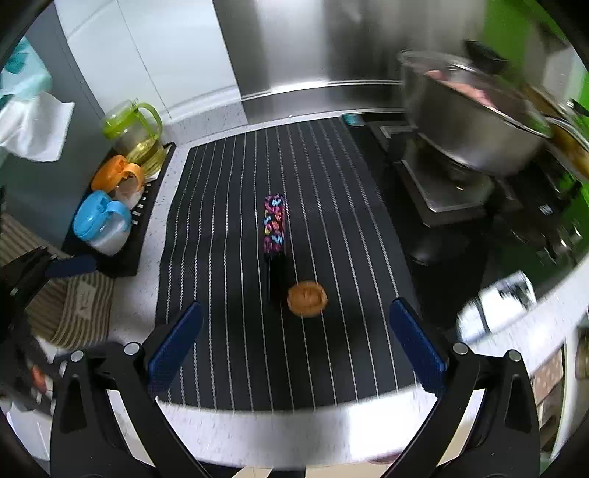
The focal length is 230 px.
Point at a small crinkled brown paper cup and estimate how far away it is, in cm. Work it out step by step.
Location: (307, 298)
Edge pixels: (287, 305), (326, 293)
Apparent size = √((326 - 287)² + (305 - 293)²) = 41 px
Physical size ≈ 3.8 cm
Depth = focal length · physical size / apparent size = 230 · 3.8 / 41 = 21.3 cm
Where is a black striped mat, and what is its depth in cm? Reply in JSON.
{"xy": [228, 331], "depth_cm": 21.9}
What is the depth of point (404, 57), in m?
0.192
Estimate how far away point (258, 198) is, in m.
0.301
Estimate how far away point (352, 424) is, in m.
0.155
